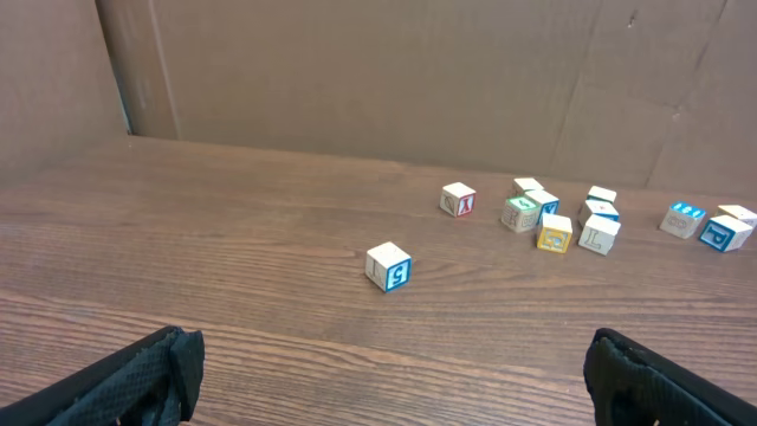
<question>As seen in the frame, should the white-sided cube @ (387,260) be carried up or down to reach the pale cube @ (458,195)?</question>
<answer>Up</answer>
<question>how far and which way, in camera directions (left/right, up/down, forward/back), is the green-faced cube @ (522,211) from the pale cube @ (458,195)? Round it.</question>
<answer>Right 0.07 m / down 0.02 m / back 0.02 m</answer>
<question>Which direction, right or left, would a robot push the white-sided cube @ (387,260) to get it to the green-faced cube @ (522,211)?</question>
<answer>Right</answer>
